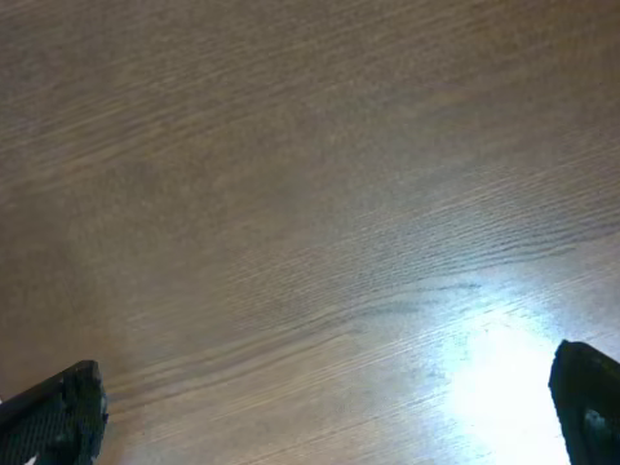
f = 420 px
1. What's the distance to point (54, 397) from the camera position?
7.6 cm
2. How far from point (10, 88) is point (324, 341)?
26.6 cm
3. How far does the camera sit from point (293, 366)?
31.0 cm
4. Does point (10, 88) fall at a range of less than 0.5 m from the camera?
Yes
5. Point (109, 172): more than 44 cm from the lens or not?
No
